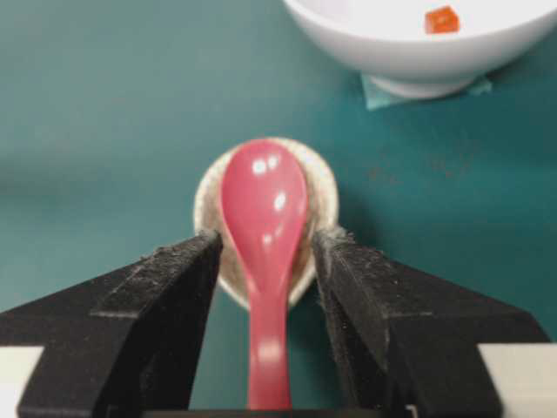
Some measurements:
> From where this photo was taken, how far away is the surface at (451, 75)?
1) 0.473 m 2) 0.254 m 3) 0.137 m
2
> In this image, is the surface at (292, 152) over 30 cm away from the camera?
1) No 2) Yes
1
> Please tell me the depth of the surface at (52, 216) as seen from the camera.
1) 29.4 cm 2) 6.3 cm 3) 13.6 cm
1
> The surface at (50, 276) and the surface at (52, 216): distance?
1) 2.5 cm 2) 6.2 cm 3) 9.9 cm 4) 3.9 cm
4
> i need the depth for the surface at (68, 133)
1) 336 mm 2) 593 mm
1
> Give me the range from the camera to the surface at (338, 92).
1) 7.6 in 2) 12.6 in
2
